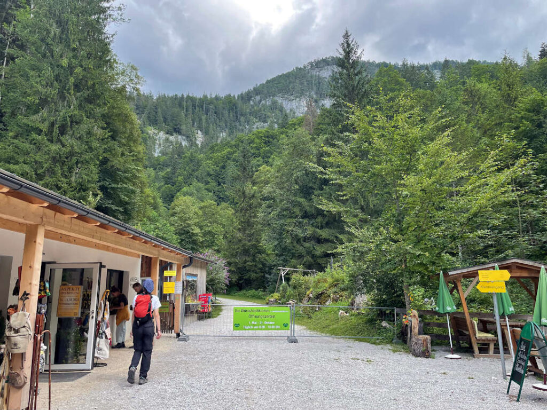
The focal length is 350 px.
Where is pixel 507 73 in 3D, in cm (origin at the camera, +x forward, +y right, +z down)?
(2420, 1598, -900)

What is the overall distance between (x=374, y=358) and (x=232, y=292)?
3319cm

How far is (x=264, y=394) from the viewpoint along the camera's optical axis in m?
5.46

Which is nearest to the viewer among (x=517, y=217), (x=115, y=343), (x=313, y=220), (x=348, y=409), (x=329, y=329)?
(x=348, y=409)

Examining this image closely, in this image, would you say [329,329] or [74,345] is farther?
[329,329]

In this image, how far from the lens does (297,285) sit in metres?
24.0

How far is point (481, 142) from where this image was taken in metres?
19.4

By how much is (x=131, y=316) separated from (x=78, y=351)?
3.87m

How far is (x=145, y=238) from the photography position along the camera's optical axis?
739 centimetres

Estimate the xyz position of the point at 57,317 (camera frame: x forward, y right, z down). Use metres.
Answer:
(6.76, -4.12, 2.16)

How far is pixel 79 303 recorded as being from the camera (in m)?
6.82

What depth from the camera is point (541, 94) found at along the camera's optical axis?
20672mm

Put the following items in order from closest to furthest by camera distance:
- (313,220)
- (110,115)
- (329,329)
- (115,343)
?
(115,343), (329,329), (110,115), (313,220)

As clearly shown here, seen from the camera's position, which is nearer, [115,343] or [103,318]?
[103,318]

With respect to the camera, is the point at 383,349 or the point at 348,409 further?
the point at 383,349

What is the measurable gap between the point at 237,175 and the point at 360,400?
4615cm

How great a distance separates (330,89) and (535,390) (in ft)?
94.5

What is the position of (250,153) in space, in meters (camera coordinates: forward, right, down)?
(53.00, -3.48, -7.72)

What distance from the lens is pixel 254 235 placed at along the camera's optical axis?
41.7m

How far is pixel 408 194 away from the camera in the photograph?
461 inches

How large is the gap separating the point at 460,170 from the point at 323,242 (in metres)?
19.5

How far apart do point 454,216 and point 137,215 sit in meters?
21.5

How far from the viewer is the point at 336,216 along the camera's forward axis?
31.0 m
